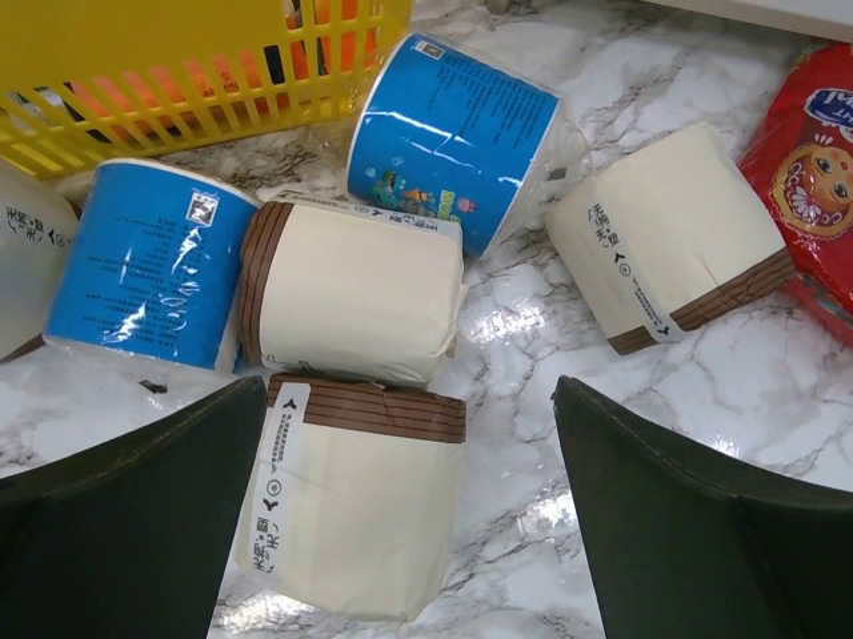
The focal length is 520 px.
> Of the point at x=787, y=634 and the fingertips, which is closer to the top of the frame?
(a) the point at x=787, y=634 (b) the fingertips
(b) the fingertips
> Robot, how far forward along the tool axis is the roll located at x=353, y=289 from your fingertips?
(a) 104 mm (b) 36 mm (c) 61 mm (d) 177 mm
(a) 104 mm
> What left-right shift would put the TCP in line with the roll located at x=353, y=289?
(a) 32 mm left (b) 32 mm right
(a) 32 mm left
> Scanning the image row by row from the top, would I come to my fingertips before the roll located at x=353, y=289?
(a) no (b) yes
(a) no
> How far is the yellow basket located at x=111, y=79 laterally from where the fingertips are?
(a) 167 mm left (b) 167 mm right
(a) 167 mm left
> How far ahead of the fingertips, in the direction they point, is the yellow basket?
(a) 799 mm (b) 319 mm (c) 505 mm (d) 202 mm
(d) 202 mm
